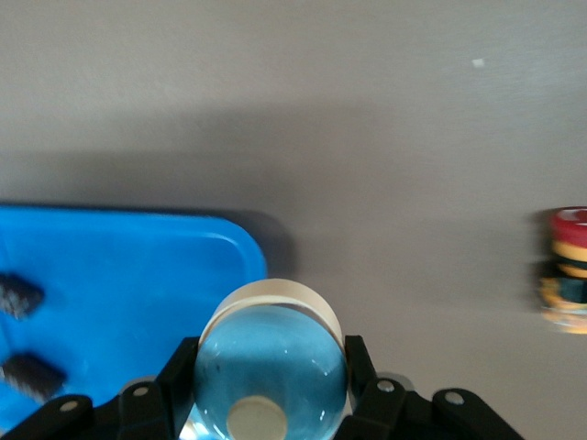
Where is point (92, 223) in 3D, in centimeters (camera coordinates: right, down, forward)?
(-15.8, 0.1, 27.5)

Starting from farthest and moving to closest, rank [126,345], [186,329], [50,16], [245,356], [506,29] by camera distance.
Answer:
1. [126,345]
2. [186,329]
3. [50,16]
4. [506,29]
5. [245,356]

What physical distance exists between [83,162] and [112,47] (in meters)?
0.10

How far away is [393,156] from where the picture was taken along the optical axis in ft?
0.80

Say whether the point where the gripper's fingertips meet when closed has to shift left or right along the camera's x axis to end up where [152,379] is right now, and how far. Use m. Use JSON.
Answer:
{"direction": "left", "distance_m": 0.038}

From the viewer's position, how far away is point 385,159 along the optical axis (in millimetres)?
245

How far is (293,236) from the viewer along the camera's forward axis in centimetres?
27.8

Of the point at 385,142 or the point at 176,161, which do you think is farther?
the point at 176,161

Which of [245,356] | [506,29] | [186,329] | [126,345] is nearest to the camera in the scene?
[245,356]

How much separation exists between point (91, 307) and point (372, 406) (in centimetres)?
32.8

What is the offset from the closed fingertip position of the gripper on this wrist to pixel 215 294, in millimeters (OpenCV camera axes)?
(-59, 4, 143)

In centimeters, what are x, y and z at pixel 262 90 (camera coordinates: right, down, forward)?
(-2.3, -9.1, 24.7)

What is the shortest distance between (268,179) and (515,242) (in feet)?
0.59

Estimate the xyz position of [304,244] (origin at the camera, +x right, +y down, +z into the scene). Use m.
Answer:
(0.007, 0.018, 0.278)

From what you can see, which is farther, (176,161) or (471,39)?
(176,161)

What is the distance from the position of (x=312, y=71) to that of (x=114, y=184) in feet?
0.61

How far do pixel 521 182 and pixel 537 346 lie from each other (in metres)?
0.13

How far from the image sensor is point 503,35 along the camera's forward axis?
0.21 metres

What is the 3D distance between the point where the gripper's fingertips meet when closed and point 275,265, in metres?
0.13

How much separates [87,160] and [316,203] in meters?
0.19

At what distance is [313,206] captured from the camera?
0.875 ft

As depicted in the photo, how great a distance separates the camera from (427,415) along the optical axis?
104 mm

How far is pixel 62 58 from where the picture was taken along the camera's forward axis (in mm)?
269

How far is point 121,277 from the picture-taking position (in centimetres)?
32.3

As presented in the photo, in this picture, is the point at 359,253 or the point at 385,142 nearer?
the point at 385,142

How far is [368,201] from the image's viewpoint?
0.26m

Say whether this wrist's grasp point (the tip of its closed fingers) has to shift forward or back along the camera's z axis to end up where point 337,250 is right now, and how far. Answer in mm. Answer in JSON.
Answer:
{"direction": "forward", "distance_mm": 110}
